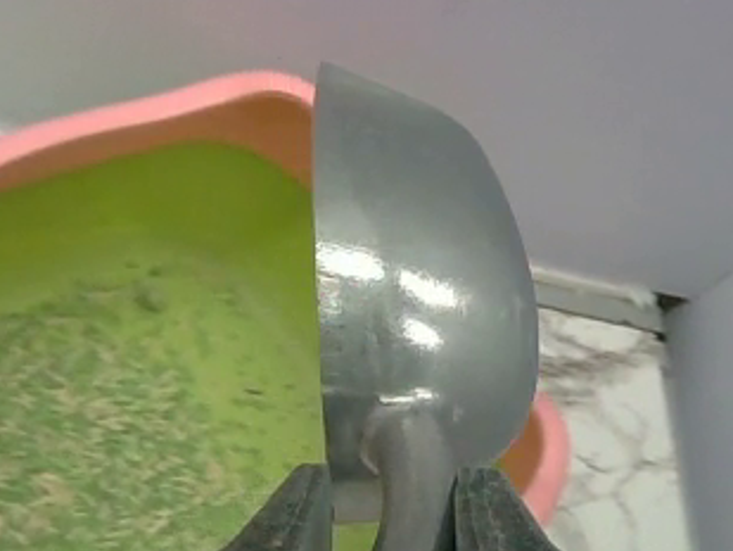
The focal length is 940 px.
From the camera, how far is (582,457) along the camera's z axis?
1.887ft

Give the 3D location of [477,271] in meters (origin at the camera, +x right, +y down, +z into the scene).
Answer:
(0.020, 0.000, 0.165)

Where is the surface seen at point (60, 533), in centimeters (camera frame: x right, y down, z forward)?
(-13.7, 11.6, 42.1)

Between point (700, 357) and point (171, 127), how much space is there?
0.433 m

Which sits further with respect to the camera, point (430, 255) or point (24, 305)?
point (24, 305)

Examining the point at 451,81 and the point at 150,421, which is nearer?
the point at 150,421

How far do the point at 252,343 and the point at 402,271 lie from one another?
36.6 centimetres

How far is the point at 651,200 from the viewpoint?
1.945ft

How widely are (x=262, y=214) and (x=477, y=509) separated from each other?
39.8 centimetres

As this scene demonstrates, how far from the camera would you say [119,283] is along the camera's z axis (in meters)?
0.501

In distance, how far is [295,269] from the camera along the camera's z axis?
516mm

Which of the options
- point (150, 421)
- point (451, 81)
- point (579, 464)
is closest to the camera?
point (150, 421)

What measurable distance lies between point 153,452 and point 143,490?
0.021 m

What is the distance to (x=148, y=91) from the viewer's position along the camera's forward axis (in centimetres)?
51.3

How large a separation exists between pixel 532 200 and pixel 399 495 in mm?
476

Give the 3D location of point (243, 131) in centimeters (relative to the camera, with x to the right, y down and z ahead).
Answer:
(-5.6, -6.5, 44.1)

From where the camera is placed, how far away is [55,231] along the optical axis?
0.473m

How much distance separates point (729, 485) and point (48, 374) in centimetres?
43.4

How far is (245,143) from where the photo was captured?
455 millimetres

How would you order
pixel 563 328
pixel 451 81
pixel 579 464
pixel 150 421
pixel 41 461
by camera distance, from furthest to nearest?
1. pixel 563 328
2. pixel 579 464
3. pixel 451 81
4. pixel 150 421
5. pixel 41 461

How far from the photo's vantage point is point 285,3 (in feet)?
1.513

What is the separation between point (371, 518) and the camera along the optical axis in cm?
14.7
